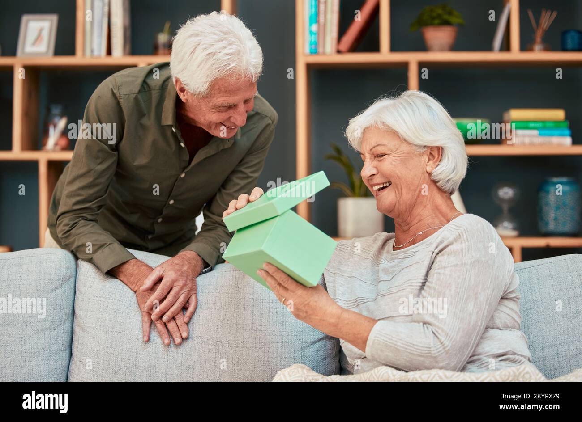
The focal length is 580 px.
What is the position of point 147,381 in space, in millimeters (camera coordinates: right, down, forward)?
(-371, 442, 1513)

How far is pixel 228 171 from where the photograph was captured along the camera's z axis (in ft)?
6.19

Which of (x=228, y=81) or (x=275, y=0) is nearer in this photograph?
(x=228, y=81)

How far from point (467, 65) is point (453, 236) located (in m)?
1.90

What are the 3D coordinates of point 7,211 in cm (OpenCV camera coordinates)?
(-158, 0, 326)

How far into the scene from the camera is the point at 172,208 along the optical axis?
6.40 feet

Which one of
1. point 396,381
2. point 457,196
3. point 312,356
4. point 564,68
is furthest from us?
point 564,68

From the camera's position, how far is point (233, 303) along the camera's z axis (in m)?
1.57

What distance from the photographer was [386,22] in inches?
113

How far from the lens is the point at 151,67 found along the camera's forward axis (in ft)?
6.03

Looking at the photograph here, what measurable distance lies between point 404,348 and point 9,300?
1.05 m

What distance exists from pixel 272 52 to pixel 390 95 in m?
0.69

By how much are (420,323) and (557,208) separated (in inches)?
73.9

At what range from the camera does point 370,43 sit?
10.4ft

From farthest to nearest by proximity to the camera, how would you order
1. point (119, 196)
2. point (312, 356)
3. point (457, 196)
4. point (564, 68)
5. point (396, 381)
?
point (564, 68)
point (457, 196)
point (119, 196)
point (312, 356)
point (396, 381)

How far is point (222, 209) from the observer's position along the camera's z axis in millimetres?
1904

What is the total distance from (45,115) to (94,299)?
187 cm

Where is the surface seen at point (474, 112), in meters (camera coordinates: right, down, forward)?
(0.98, -0.53, 3.13)

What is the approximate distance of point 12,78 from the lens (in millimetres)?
3244

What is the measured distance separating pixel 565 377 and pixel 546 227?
1.71 m

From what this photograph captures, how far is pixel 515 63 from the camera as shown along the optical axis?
116 inches

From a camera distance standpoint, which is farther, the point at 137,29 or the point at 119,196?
the point at 137,29
